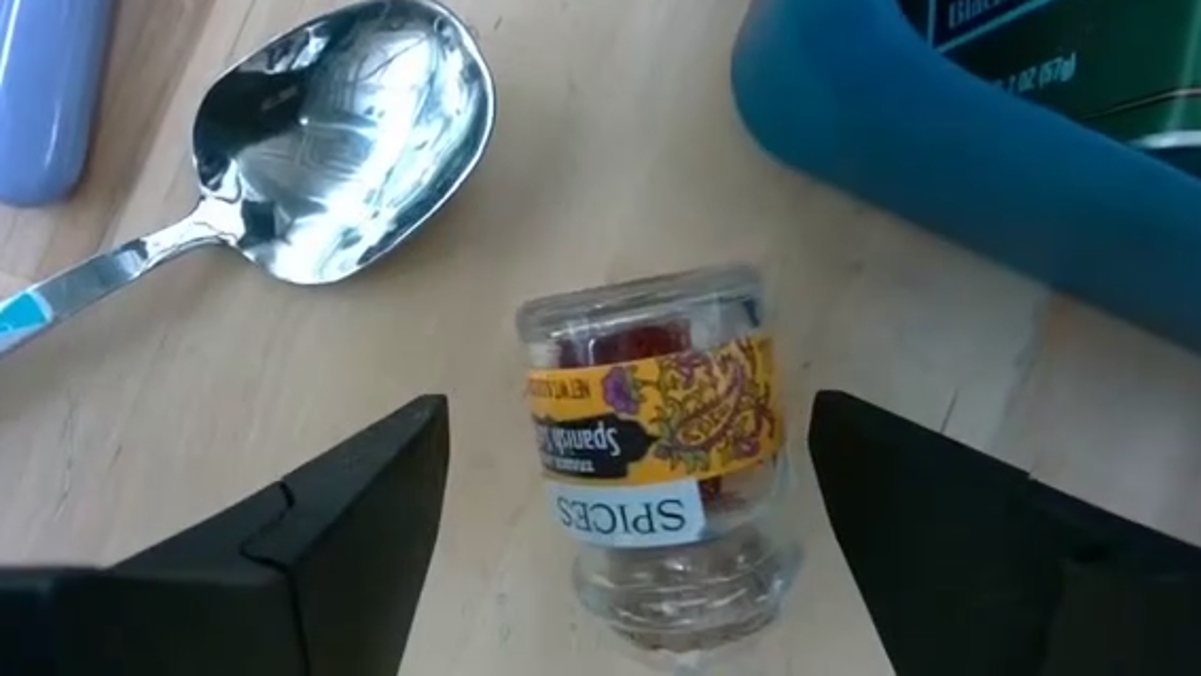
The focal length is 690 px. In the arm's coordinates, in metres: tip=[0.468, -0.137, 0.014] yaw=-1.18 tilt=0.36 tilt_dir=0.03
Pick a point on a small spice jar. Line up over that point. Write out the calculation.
Small spice jar: pixel (651, 386)
Going straight down, the gripper lands at: (633, 420)
Error right in the picture: about 0.001 m
Error up in the picture: about 0.007 m
Picture right, in the arm's axes = (cos(yaw), sin(yaw)) = (cos(-1.18), sin(-1.18)) = (0.381, -0.925)
Picture up, in the arm's axes = (-sin(yaw), cos(yaw)) = (0.925, 0.381)
Move = error right * picture right + error up * picture up = 0.001 * (0.381, -0.925) + 0.007 * (0.925, 0.381) = (0.007, 0.002) m
Target = tip + move = (0.468, -0.137) + (0.007, 0.002) = (0.475, -0.135) m
Length of the move = sqrt(0.007^2 + 0.002^2) = 0.007 m
Already lined up (within 0.02 m)? 0.007 < 0.02, so yes
